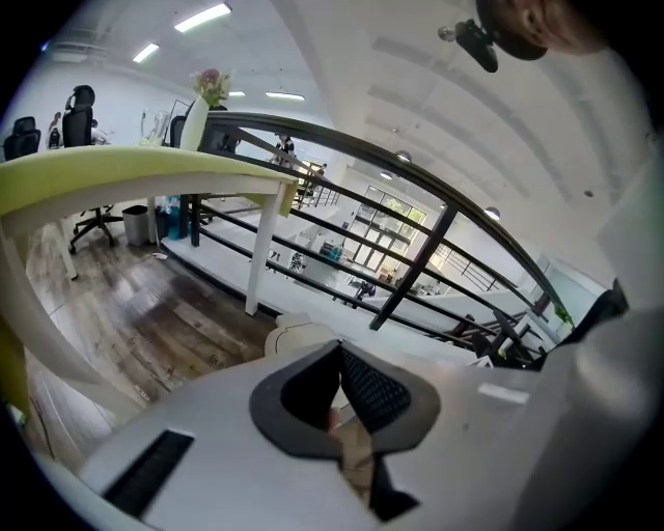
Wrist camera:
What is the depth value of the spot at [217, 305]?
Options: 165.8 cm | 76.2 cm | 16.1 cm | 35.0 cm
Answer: 76.2 cm
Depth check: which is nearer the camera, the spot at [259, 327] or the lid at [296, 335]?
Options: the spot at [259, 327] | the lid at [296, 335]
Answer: the lid at [296, 335]
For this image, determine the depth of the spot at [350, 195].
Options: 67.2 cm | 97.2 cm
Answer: 67.2 cm
